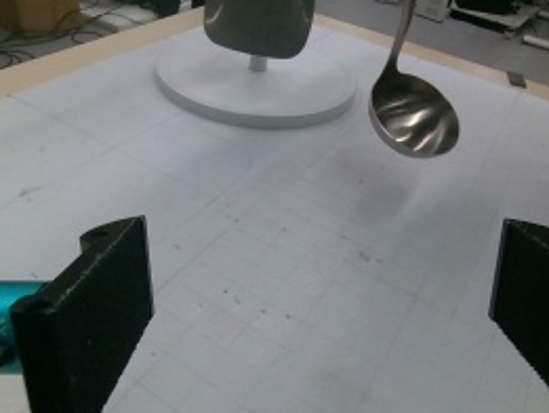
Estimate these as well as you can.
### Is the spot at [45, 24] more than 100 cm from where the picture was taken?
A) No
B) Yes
B) Yes

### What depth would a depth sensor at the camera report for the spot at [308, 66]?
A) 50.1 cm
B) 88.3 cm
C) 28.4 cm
A) 50.1 cm

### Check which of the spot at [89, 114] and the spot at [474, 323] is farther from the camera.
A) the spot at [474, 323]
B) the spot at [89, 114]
B) the spot at [89, 114]

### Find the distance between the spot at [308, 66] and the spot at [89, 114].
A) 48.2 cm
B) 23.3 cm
B) 23.3 cm

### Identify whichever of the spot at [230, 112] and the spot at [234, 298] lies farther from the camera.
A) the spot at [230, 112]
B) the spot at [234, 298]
A) the spot at [230, 112]

